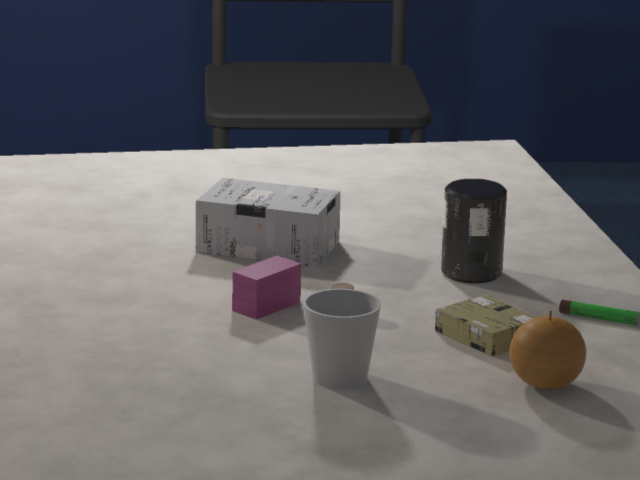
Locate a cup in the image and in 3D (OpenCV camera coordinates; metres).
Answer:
[341, 335], at (0.022, 0.096, 1.846)

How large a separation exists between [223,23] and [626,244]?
3.581 ft

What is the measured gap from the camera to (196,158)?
262.0cm

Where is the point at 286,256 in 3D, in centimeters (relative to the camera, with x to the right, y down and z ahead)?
(-4.1, 2.0, 221.7)

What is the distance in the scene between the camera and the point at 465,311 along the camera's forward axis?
2.014m

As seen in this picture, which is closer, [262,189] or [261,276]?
[261,276]

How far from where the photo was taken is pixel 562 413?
183.2 centimetres

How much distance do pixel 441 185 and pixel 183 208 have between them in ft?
1.207

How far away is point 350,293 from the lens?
6.263 feet

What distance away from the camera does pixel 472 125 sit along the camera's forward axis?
4.763m

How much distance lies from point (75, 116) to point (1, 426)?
2.969m

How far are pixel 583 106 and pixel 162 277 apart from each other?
2768mm

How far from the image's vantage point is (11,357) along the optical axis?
1.936 metres

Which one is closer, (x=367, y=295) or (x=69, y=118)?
(x=367, y=295)

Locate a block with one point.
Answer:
(266, 287)

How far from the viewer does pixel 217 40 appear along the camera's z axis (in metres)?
3.836

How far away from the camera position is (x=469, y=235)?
214.7 centimetres

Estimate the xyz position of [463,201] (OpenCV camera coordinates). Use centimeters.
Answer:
(16.8, -4.5, 213.6)

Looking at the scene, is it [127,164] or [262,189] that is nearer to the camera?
[262,189]
